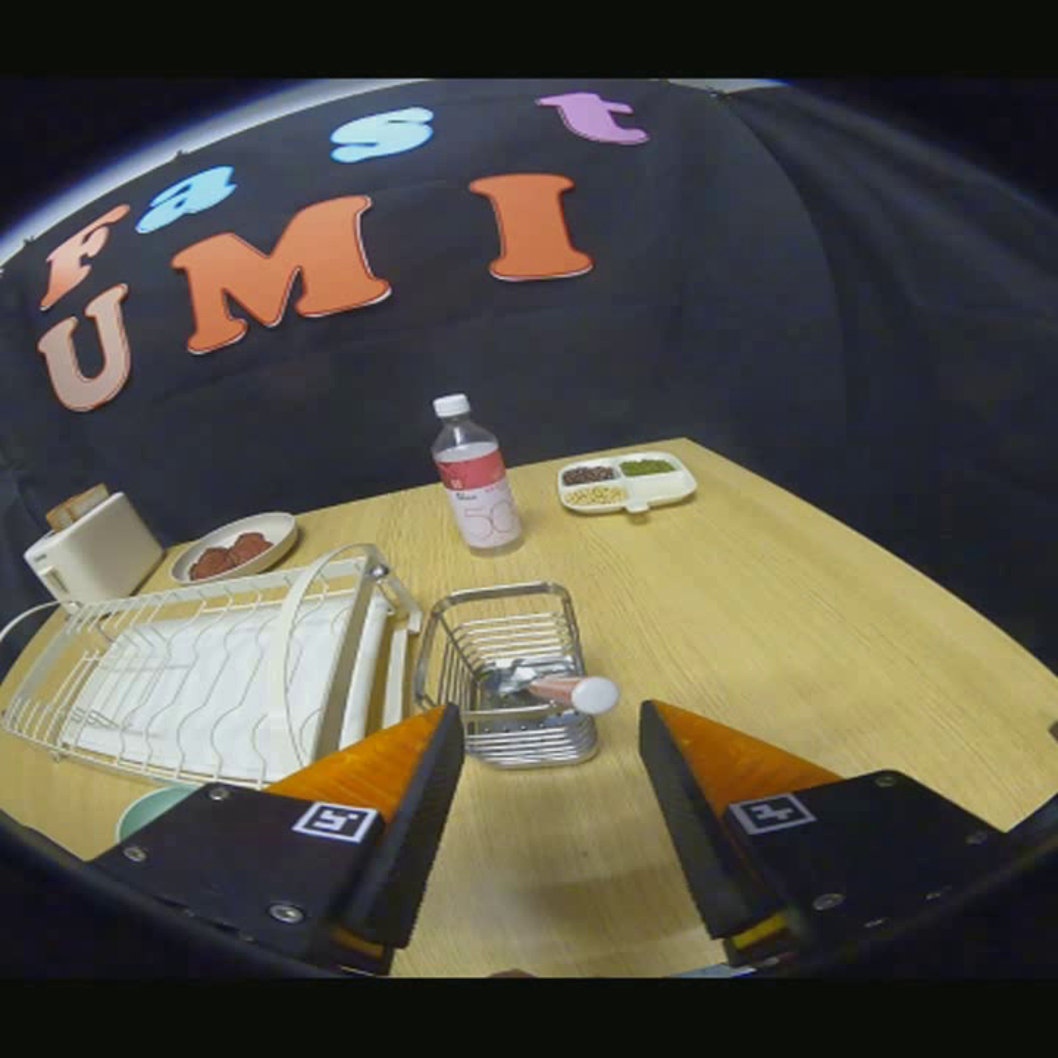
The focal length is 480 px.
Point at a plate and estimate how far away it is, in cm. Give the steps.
Location: (651, 490)
Endpoints: (560, 495), (691, 473)
Apparent span = sqrt((691 - 560)**2 + (495 - 473)**2) = 133 px
True span ~ 16.0 cm
Distance = focal length * true span / apparent span = 480 * 16.0 / 133 = 57.7 cm
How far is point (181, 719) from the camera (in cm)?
29.0
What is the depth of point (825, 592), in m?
0.325
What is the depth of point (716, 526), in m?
0.452
